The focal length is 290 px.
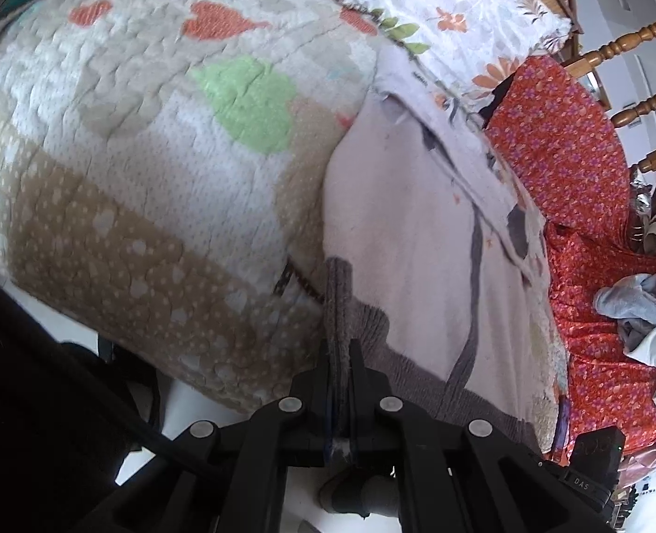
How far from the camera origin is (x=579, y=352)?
0.54 m

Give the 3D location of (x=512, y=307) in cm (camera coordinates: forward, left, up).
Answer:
(32.4, -24.7, -5.5)

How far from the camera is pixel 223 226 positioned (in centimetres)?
14.8

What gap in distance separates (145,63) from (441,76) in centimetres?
55.4

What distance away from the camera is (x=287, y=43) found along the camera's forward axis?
224mm

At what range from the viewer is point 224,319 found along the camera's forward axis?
0.467 ft

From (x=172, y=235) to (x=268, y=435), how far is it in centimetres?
11.1

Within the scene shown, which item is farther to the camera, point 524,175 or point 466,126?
point 524,175

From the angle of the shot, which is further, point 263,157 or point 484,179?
point 484,179

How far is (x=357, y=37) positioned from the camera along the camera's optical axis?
13.39 inches

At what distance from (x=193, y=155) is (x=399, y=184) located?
6.88 inches

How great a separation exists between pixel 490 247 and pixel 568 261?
25.44 inches

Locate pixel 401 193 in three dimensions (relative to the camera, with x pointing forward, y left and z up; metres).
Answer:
(0.241, -0.064, 0.065)

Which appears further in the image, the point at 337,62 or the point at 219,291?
the point at 337,62

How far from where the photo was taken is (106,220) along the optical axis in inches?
4.18

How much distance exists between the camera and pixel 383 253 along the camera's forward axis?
199 mm

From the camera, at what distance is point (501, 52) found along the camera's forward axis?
0.39 m

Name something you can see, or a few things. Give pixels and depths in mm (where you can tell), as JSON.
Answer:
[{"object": "floral pillow", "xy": [442, 12]}, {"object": "quilted bedspread", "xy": [126, 161], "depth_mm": 115}]
